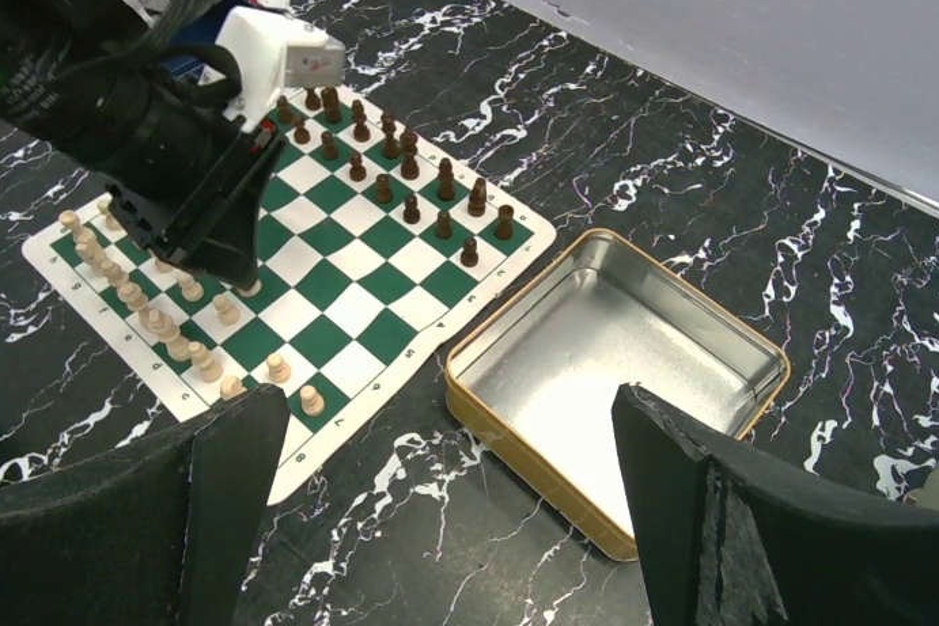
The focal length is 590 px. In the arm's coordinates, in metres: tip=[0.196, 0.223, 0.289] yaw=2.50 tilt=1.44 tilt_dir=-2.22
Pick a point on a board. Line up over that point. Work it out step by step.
Board: pixel (368, 293)
Where the gripper would land: (453, 582)
Gap right in the picture: about -0.071 m
Gap up in the picture: about 0.222 m
Picture right, in the arm's axes = (cos(yaw), sin(yaw)) = (cos(2.50), sin(2.50)) = (-0.801, 0.598)
Picture up, in the arm's axes = (-sin(yaw), cos(yaw)) = (-0.598, -0.801)
Move = gap right * picture right + gap up * picture up = -0.071 * (-0.801, 0.598) + 0.222 * (-0.598, -0.801) = (-0.076, -0.220) m
New position = tip + move = (0.196, 0.223) + (-0.076, -0.220) = (0.120, 0.003) m
Length of the move = sqrt((-0.076)^2 + (-0.220)^2) = 0.233 m
Lined up before moving (within 0.02 m)? 0.233 >= 0.02, so no
